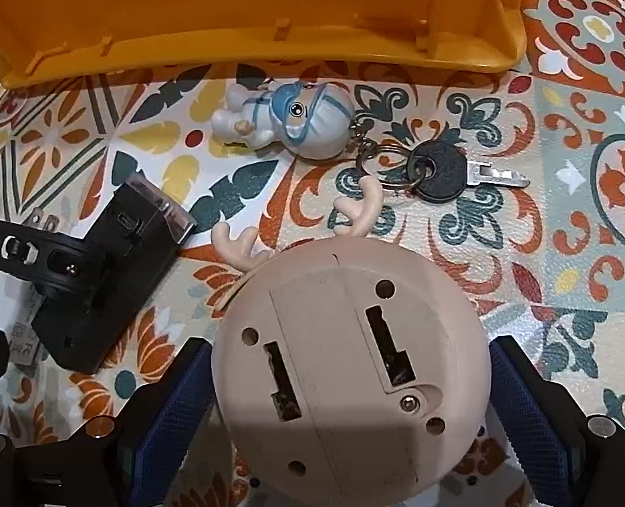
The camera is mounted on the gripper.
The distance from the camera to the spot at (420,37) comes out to 13.6 centimetres.
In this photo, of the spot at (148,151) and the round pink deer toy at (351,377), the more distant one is the spot at (148,151).
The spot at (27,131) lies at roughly 18.5 centimetres from the camera.
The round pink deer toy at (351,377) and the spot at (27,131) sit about 21.7 centimetres from each other.
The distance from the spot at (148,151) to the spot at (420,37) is 12.0 centimetres.
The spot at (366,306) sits 9.2 centimetres from the camera.
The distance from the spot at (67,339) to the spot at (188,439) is 5.9 centimetres.
